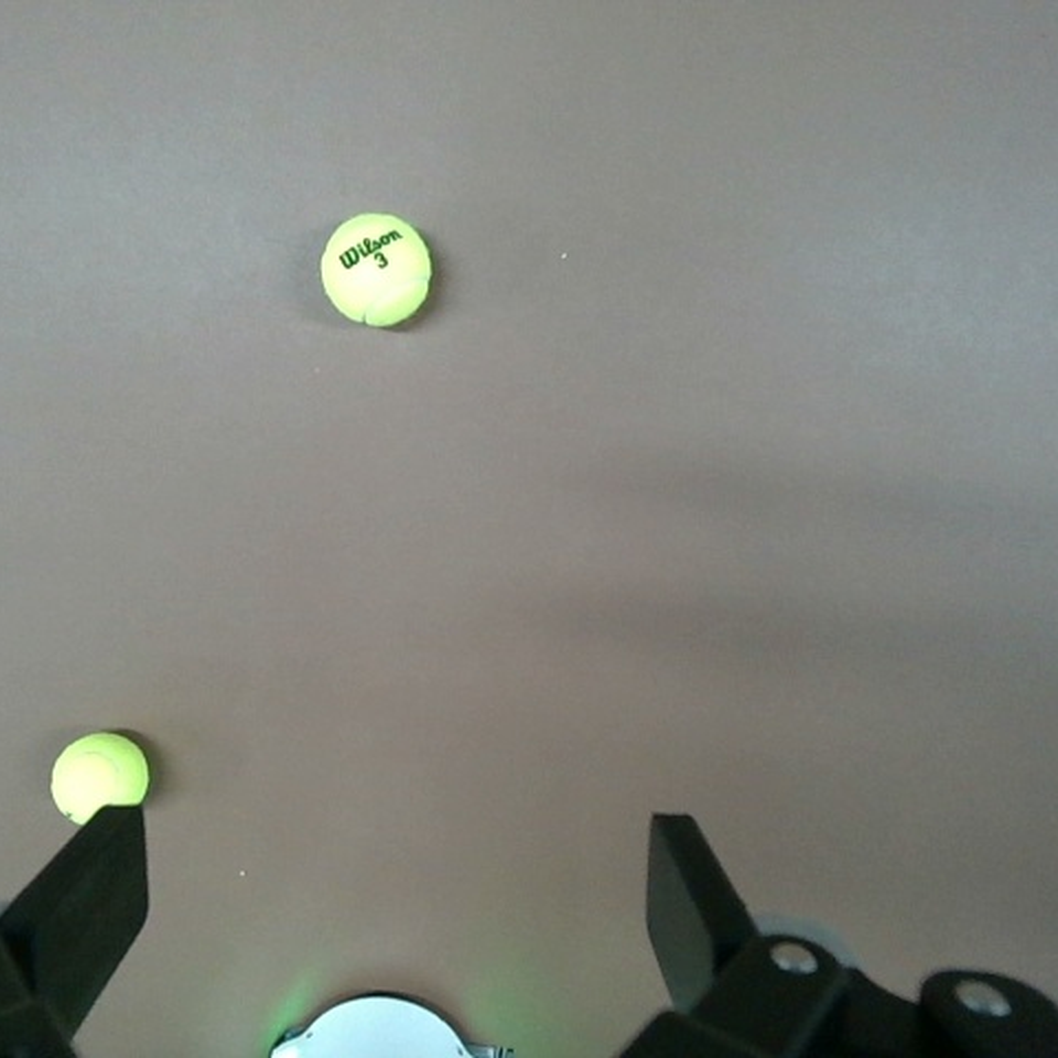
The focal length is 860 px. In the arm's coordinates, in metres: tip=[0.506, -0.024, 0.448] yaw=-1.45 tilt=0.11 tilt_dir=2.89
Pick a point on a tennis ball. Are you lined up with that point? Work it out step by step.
Tennis ball: at (373, 258)
Where the gripper would land: (462, 504)
Gap right in the image ≈ -0.051 m
Gap up in the image ≈ 0.162 m
Image right, in the arm's axes = (cos(yaw), sin(yaw)) = (cos(-1.45), sin(-1.45)) = (0.121, -0.993)
Image up, in the arm's axes = (-sin(yaw), cos(yaw)) = (0.993, 0.121)
Move = gap right · image right + gap up · image up = -0.051 · (0.121, -0.993) + 0.162 · (0.993, 0.121) = (0.155, 0.070) m
New position = tip + move = (0.506, -0.024) + (0.155, 0.070) = (0.661, 0.046) m
Length of the move = √(0.155² + 0.070²) = 0.170 m
Lined up (within 0.02 m)? 0.170 ≥ 0.02, so no
